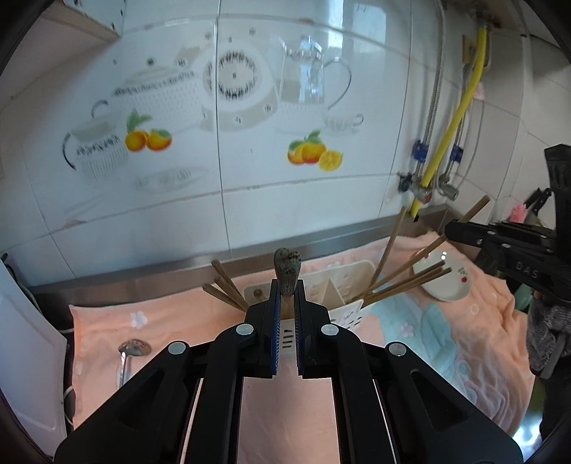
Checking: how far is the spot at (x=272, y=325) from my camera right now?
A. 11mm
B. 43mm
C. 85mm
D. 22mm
C. 85mm
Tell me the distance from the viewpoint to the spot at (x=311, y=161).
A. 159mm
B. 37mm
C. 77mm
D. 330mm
D. 330mm
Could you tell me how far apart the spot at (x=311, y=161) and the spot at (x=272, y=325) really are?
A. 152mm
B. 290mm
B. 290mm
